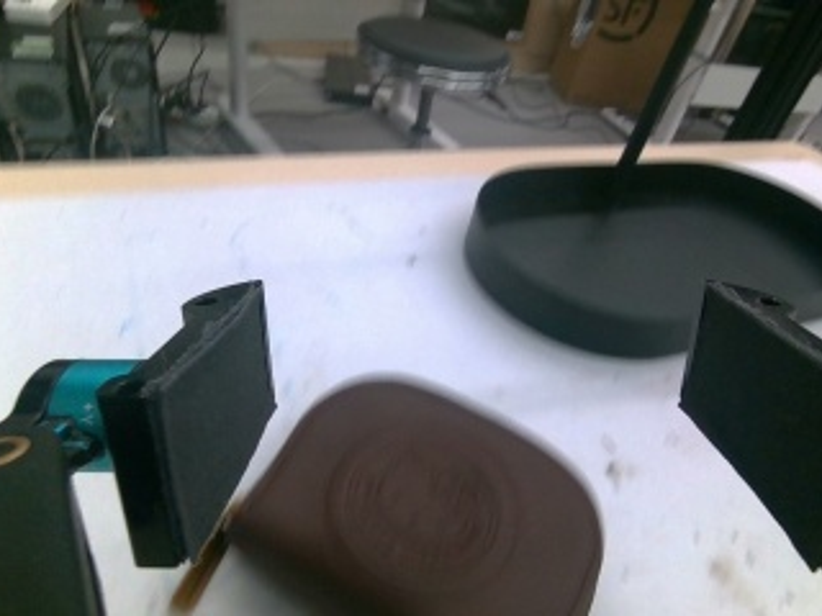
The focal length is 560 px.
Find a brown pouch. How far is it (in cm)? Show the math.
Location: (412, 506)
Edge pixels: (275, 461), (599, 564)
Size in pixels = √((599 - 275)² + (564 - 461)²) = 340 px
Physical size ≈ 10.6 cm
Depth = focal length × physical size / size in pixels = 560 × 10.6 / 340 = 17.5 cm
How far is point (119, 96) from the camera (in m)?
1.323
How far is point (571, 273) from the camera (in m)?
0.340
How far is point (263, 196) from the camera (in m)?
0.343
